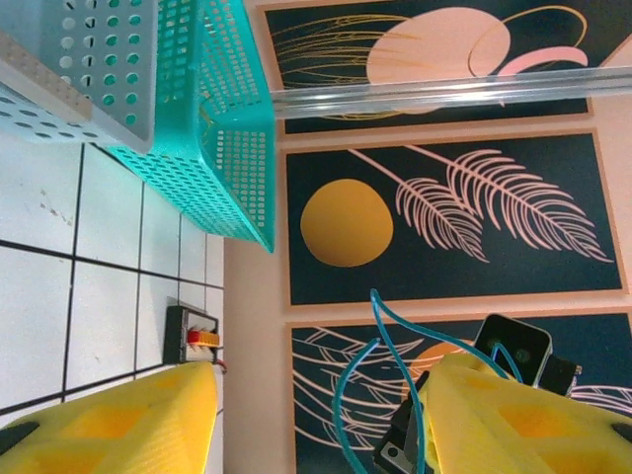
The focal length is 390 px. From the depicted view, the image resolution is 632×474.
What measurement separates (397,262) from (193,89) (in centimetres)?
54.8

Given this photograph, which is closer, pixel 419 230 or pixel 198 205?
pixel 198 205

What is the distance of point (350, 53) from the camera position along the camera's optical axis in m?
0.686

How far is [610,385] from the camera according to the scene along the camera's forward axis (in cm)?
67.4

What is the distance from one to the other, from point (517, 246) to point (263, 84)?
21.46 inches

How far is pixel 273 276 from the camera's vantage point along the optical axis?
76.0 centimetres

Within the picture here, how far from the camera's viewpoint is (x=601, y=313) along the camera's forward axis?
2.291 ft

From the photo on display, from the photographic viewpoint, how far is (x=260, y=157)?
64.3 cm

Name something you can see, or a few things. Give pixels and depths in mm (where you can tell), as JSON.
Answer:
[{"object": "power strip", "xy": [194, 337], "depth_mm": 478}, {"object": "blue cable", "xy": [386, 336]}]

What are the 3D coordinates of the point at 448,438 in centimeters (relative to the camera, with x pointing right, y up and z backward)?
(2.8, -4.1, -8.0)

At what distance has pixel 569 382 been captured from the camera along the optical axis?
243mm

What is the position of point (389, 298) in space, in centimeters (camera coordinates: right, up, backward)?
(14.2, -11.2, -73.7)

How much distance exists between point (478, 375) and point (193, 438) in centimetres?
6.1

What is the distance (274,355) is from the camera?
2.392 feet

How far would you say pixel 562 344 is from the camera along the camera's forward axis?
0.695 meters

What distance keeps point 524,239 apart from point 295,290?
446 mm

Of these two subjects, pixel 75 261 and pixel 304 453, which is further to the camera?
pixel 304 453

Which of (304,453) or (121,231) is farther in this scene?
(304,453)
